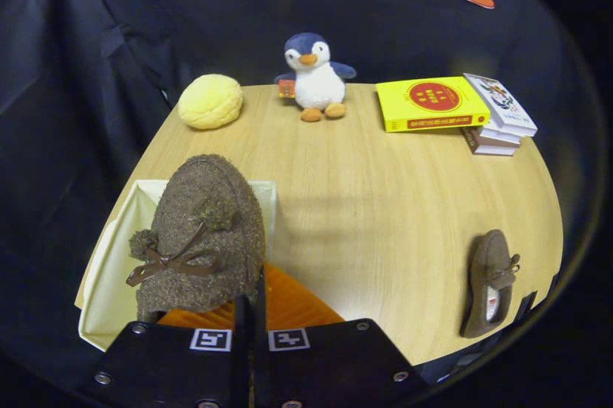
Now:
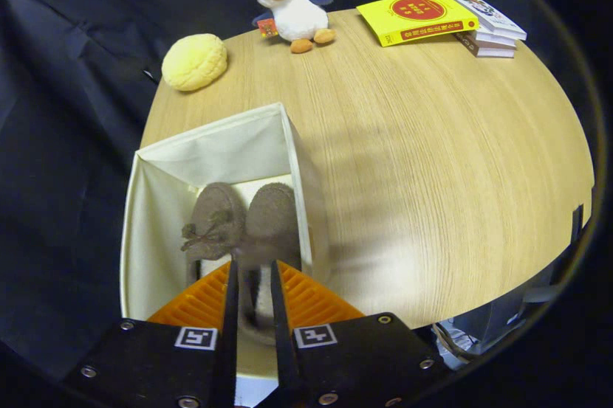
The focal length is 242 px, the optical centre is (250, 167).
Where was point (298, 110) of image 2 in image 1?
[289, 178]
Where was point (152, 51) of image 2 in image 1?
[176, 74]
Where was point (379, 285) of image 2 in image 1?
hidden
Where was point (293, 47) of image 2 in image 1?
[304, 114]
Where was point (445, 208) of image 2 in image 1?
[392, 290]
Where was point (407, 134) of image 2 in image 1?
[378, 220]
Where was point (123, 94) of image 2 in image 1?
[135, 106]
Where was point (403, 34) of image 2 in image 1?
[410, 123]
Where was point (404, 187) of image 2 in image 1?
[360, 266]
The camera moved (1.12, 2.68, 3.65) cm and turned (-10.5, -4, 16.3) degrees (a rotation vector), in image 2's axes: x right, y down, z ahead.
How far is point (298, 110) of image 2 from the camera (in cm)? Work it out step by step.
Match in image 1: (289, 178)
Lens distortion: too large to triangulate
Estimated depth: about 41.4 cm
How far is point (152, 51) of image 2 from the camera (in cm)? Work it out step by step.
Match in image 1: (176, 74)
Lens distortion: too large to triangulate
Estimated depth: about 82.5 cm
